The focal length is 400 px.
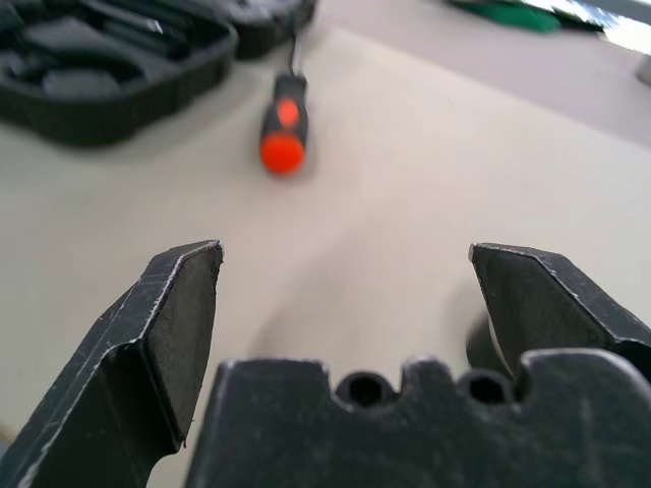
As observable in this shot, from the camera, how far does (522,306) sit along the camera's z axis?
0.263ft

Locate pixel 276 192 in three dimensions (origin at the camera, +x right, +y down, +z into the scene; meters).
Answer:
(-0.022, -0.025, 0.205)

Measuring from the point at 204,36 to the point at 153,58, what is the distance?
3.7 cm

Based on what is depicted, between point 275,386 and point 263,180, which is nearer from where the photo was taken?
point 275,386

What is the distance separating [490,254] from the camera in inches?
3.62

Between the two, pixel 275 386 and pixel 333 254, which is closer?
pixel 275 386

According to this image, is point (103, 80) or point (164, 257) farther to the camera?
point (103, 80)

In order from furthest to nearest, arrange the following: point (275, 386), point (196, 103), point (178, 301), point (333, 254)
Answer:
point (196, 103) > point (333, 254) > point (178, 301) > point (275, 386)

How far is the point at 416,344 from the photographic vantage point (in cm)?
15.6

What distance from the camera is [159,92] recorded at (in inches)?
7.88

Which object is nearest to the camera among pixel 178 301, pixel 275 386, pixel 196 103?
pixel 275 386

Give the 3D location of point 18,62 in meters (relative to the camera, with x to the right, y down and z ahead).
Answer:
(-0.155, -0.092, 0.205)

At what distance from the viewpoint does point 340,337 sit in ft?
0.494

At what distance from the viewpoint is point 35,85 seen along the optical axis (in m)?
0.197

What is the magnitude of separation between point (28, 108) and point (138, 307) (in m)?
0.159

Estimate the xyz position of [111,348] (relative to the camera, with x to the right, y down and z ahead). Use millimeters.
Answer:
(-29, 15, 56)

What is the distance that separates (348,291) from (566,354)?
0.118 m

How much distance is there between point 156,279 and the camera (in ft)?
0.229

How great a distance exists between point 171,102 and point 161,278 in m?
0.170

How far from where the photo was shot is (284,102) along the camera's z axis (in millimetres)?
226

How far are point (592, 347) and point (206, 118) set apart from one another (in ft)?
0.744

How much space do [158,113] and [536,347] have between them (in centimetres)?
20.0

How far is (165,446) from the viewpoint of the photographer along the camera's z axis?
0.215 feet
